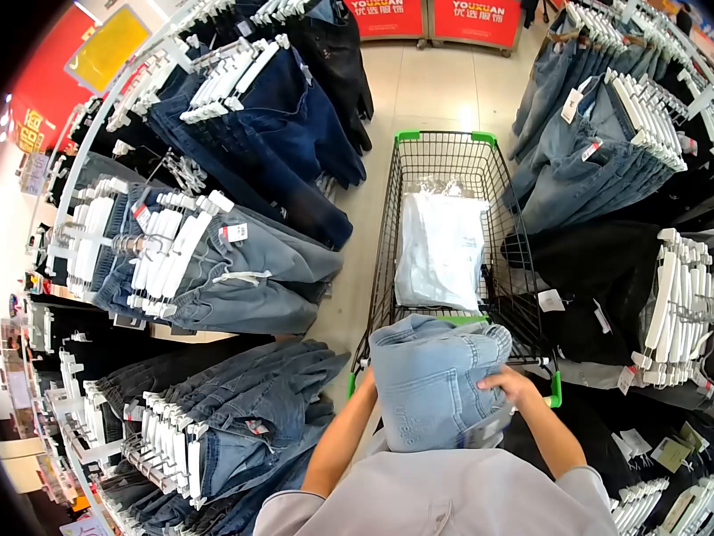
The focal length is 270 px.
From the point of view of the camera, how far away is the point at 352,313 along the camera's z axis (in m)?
1.577

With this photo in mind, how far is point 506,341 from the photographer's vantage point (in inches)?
15.41

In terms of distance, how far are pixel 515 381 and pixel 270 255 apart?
803mm

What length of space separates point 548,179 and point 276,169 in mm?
1018

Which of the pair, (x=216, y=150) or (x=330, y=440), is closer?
(x=330, y=440)

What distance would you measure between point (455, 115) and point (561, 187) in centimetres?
122.4

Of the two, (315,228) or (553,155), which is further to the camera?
(315,228)

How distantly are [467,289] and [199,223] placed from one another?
83.6cm

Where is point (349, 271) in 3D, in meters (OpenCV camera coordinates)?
(-0.045, 0.021, 1.588)

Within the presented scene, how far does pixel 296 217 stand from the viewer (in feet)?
4.602

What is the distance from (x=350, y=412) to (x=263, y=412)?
15.11 inches

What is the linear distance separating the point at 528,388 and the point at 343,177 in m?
1.452

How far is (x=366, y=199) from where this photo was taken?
169.2cm

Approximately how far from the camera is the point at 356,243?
160.5 cm

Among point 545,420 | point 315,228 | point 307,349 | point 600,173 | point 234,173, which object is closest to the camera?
point 545,420

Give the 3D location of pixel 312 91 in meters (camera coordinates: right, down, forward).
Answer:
(-0.168, -0.614, 0.797)

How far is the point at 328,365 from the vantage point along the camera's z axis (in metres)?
1.200

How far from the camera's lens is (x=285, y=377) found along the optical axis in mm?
825

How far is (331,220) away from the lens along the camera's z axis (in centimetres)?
141.0

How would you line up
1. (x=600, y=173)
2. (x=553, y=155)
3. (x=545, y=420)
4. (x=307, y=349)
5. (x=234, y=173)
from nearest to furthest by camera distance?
(x=545, y=420)
(x=600, y=173)
(x=553, y=155)
(x=234, y=173)
(x=307, y=349)

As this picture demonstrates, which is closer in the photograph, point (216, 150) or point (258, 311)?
point (216, 150)

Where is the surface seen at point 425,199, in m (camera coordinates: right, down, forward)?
(0.235, -0.244, 0.919)

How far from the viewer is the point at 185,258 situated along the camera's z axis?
0.495 metres
